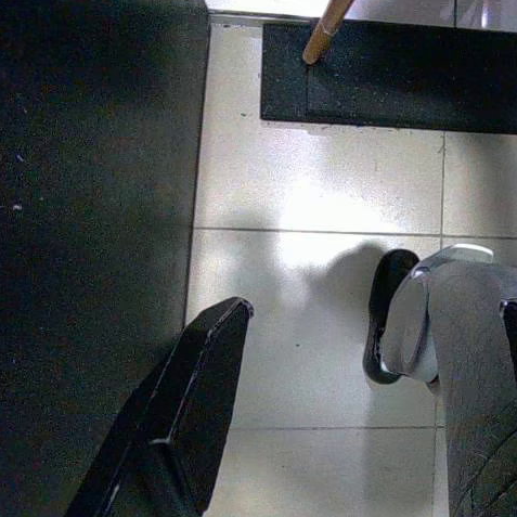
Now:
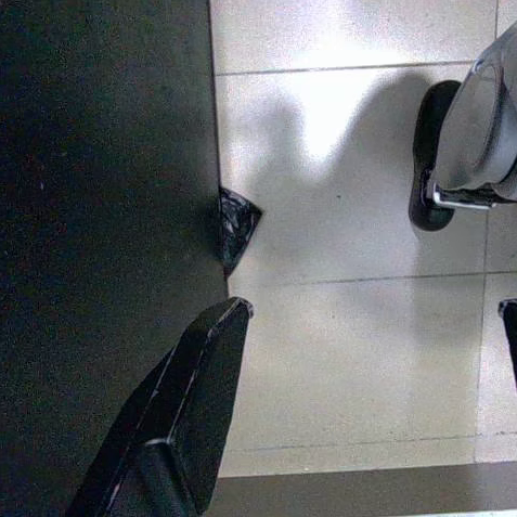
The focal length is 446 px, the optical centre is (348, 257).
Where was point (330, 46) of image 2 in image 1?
[299, 213]
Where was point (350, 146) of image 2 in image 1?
[311, 300]
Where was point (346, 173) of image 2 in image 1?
[306, 324]
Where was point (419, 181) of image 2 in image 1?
[373, 337]
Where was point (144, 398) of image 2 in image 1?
on the gripper
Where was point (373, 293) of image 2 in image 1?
[325, 442]
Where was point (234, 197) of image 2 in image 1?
hidden
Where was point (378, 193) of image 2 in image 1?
[335, 344]
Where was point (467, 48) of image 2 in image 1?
[418, 224]
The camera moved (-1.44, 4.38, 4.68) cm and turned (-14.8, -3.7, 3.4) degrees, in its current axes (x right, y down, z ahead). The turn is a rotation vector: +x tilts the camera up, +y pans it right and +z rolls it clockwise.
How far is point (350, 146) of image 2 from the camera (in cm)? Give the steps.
Same point in image 1: (311, 300)
Lens distortion: small
With the camera's turn undone = (311, 300) rotated by (14.8, 3.7, -3.4) degrees = (339, 185)
Disparity in y = 185 - 146 = 39 px
Pixels from centre = 185 - 257 = -72 px
Depth = (focal length * move down - pixels from centre * move ahead) / disparity = (446 * 4.38 - (-72) * 4.68) / 39 = (1953.48 - (-336.96)) / 39 = 2290.44 / 39 = 58.7 cm
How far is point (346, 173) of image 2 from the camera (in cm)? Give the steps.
Same point in image 1: (306, 324)
Lens distortion: small
With the camera's turn undone = (306, 324) rotated by (14.8, 3.7, -3.4) degrees = (336, 210)
Disparity in y = 210 - 173 = 37 px
Pixels from centre = 210 - 257 = -47 px
Depth = (focal length * move down - pixels from centre * move ahead) / disparity = (446 * 4.38 - (-47) * 4.68) / 37 = (1953.48 - (-219.96)) / 37 = 2173.44 / 37 = 58.7 cm
